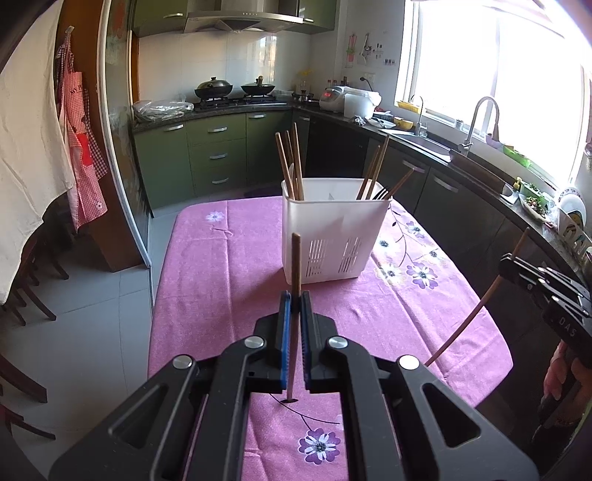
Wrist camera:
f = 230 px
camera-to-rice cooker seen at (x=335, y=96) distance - 135.3 centimetres
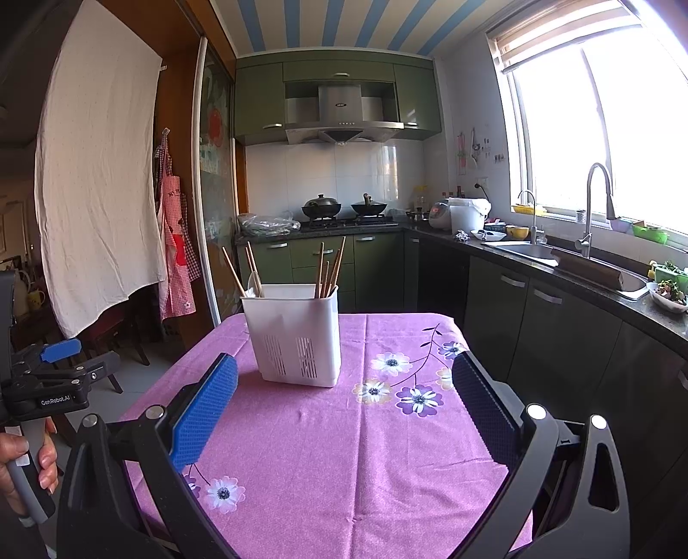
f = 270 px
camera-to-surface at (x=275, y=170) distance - 221.1 centimetres
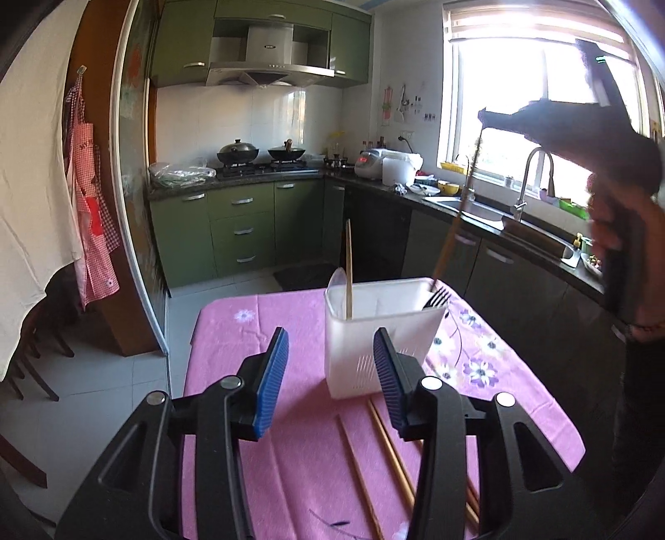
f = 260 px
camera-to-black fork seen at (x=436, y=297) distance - 29.8 centimetres
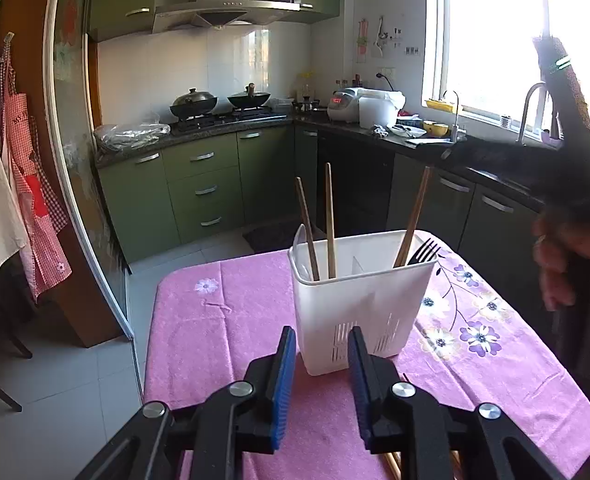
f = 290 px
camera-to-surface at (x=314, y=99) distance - 212.1 centimetres
